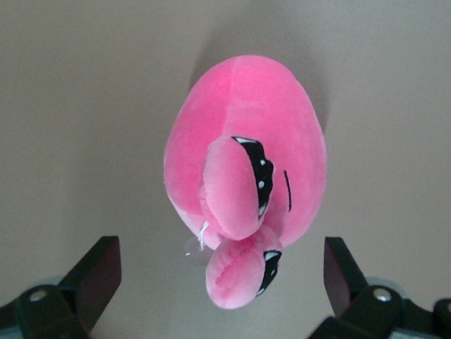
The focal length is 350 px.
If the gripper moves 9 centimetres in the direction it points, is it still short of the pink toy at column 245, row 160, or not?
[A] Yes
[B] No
[B]
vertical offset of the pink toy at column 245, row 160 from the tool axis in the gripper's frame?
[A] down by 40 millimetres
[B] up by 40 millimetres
[B]
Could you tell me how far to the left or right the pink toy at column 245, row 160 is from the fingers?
right by 11 millimetres
